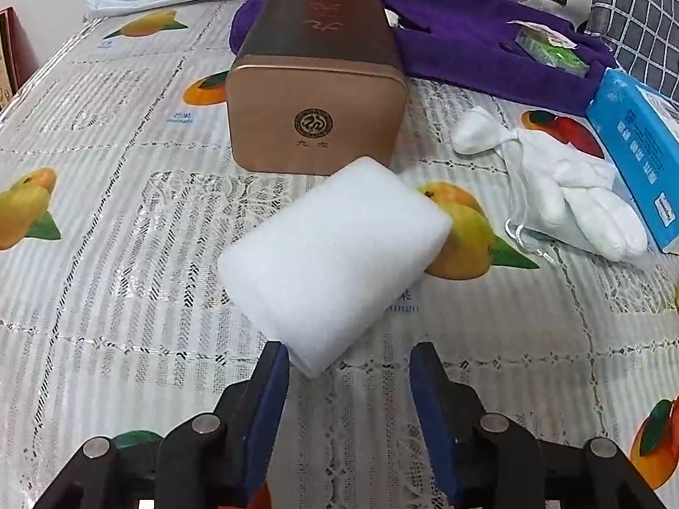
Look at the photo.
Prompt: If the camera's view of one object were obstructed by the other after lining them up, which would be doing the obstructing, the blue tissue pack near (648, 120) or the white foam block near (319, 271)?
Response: The white foam block.

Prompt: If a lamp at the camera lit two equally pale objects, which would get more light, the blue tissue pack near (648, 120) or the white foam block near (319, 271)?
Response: The white foam block.

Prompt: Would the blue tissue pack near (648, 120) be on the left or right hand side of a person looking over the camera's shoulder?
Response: Right.

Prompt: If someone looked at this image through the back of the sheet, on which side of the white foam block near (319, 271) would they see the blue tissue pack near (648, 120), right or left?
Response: Left.

